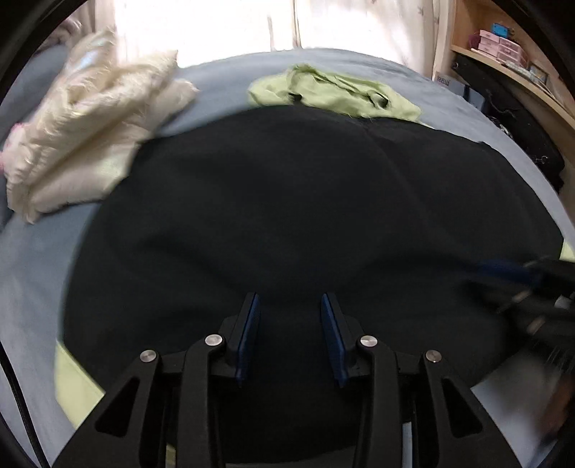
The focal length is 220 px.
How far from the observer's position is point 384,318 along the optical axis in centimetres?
10.3

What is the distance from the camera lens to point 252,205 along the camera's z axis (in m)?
0.140

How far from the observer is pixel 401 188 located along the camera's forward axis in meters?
0.146

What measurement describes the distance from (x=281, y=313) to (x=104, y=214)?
0.553 feet

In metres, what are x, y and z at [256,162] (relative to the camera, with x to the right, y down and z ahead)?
(-0.022, -0.060, 0.156)

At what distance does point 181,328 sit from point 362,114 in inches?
11.79

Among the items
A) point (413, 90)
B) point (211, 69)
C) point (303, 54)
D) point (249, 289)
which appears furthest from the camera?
point (303, 54)

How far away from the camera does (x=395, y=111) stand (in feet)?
0.812

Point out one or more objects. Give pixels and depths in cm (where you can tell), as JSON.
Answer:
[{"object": "light green garment", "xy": [334, 94], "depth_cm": 26.0}, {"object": "bed", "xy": [32, 274]}, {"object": "cream fluffy garment", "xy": [86, 133]}, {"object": "large black garment", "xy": [288, 202], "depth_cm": 14.0}]

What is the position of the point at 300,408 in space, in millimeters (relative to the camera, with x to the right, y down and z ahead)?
(6, 74, 79)

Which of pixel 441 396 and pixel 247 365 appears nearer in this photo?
pixel 441 396

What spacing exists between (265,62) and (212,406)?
71.2 centimetres

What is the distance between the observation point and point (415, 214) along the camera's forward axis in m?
0.134

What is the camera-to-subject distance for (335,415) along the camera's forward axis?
0.075m

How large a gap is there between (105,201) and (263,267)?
0.543 feet

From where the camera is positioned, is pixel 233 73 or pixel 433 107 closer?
pixel 433 107

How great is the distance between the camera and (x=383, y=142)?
0.185m

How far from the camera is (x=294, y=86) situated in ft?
0.831
